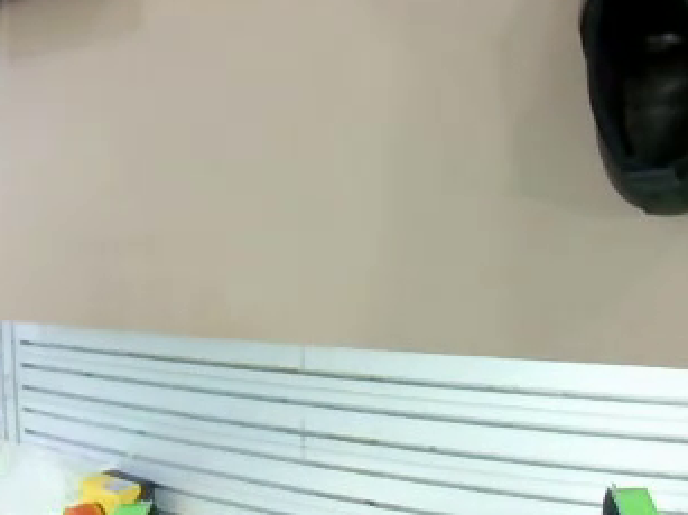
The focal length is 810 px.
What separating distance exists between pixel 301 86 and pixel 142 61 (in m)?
0.177

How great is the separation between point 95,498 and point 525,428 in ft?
1.632

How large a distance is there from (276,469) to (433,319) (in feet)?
1.080

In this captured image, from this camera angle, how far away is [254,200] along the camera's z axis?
63.1 cm

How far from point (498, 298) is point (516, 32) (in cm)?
17.5

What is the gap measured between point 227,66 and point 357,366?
29.5 centimetres

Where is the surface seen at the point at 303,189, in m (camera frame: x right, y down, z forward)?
(-0.030, -0.051, 0.605)

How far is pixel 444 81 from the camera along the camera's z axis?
21.26 inches

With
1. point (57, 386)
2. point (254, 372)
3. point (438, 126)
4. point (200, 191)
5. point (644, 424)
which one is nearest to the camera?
point (438, 126)

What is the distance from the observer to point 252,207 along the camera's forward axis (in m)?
0.631

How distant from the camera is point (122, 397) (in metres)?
0.924

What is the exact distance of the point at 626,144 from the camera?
0.418 m

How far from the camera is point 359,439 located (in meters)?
0.748

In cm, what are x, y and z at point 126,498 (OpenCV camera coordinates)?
(-24.6, 27.0, 87.1)

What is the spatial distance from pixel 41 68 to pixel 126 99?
0.139 meters

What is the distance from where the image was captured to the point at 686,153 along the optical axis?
0.371 meters

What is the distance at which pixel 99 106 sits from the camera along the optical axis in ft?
2.376

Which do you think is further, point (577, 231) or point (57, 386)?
point (57, 386)

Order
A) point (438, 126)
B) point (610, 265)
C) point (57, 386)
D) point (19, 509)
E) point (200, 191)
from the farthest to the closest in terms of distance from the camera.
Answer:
point (57, 386), point (19, 509), point (200, 191), point (438, 126), point (610, 265)

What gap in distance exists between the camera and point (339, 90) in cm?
58.5

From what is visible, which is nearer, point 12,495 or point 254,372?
point 254,372

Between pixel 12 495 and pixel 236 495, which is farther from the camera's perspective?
pixel 12 495

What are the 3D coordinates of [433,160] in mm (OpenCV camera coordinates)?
(60, -66, 548)
